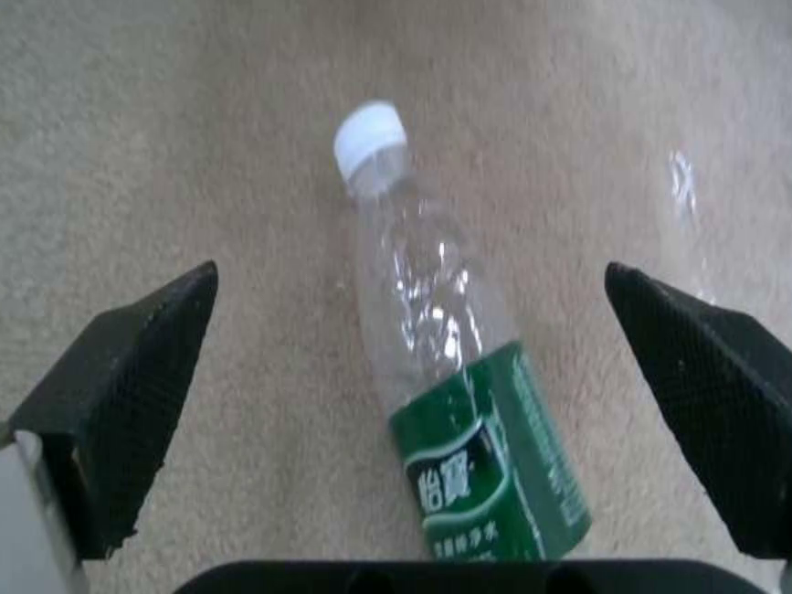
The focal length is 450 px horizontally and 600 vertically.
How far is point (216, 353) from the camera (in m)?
0.18
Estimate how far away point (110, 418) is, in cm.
7.3
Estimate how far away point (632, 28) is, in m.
0.33
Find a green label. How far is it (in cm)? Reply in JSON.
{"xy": [499, 496], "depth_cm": 14.1}
